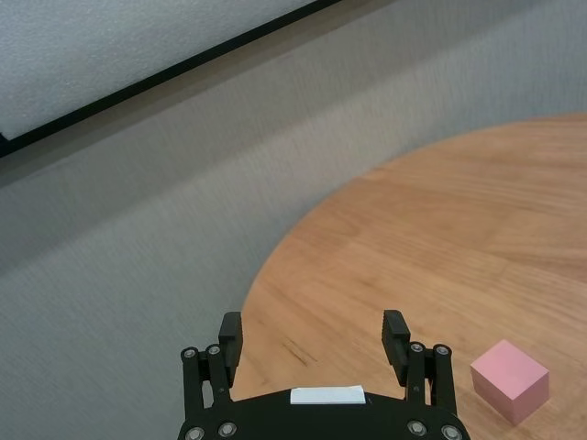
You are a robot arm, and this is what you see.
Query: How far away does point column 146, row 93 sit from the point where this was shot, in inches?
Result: The depth is 16.5 inches.
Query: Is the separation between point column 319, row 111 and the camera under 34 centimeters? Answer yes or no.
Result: No.
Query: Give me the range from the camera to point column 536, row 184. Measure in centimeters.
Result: Roughly 39.3 centimeters.
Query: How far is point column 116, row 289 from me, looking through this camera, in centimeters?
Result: 49.6 centimeters, roughly.
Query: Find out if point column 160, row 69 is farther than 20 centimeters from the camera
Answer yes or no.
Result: Yes.
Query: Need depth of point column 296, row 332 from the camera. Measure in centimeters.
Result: Roughly 35.0 centimeters.
